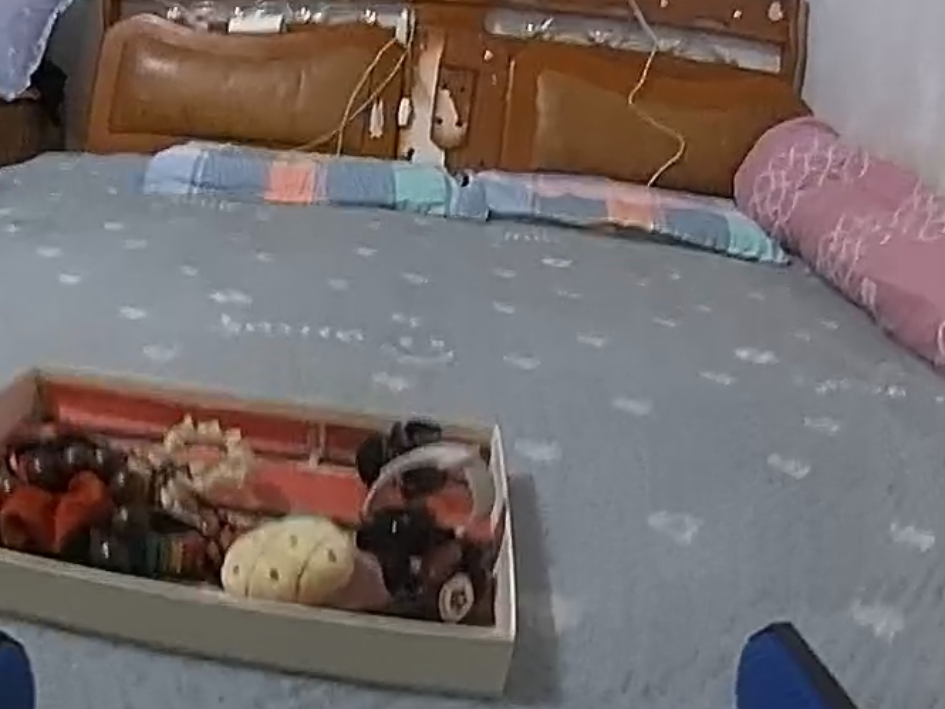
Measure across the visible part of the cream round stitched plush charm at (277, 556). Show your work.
Physical size ≈ 6.1 cm
Endpoints: (228, 551), (354, 565)
Size in pixels = sqrt((354 - 228)^2 + (565 - 551)^2) = 127 px
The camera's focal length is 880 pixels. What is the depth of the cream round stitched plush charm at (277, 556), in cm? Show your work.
Depth = focal length * physical size / size in pixels = 880 * 6.1 / 127 = 42.3 cm
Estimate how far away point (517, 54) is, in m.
1.99
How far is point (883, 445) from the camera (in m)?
0.69
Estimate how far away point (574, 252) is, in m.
1.46
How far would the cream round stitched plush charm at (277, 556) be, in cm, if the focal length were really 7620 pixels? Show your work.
Depth = focal length * physical size / size in pixels = 7620 * 6.1 / 127 = 366.0 cm
